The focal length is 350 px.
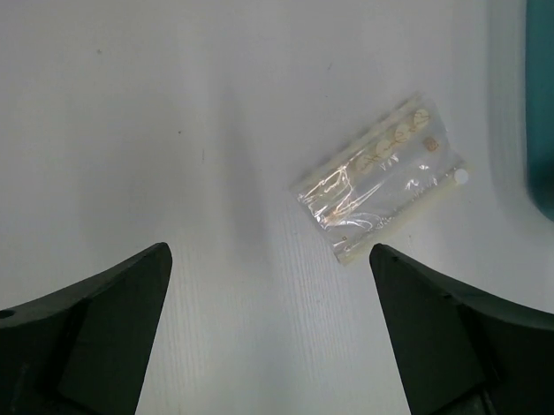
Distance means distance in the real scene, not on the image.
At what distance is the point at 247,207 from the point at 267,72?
134mm

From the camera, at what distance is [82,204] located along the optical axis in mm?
319

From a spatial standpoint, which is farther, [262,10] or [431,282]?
[262,10]

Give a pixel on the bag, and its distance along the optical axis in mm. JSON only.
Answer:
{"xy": [383, 180], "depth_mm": 345}

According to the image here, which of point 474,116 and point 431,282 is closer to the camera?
point 431,282

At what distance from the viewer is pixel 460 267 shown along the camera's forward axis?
0.348m

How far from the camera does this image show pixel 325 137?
0.341 m

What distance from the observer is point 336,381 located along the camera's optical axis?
333 millimetres

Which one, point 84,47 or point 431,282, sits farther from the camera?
point 84,47

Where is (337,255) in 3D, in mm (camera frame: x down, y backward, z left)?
(47, -337, -59)

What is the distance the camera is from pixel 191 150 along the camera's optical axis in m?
0.330

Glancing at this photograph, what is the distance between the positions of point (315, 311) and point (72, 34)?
1.156 ft

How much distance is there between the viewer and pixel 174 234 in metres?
0.324

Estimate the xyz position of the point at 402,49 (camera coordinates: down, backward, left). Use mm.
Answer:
(-162, -352, -129)

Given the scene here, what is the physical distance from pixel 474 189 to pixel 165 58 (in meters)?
0.337

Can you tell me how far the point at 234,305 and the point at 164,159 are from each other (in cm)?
15.4

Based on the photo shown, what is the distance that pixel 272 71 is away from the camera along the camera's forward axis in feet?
1.115

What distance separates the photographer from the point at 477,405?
0.244ft
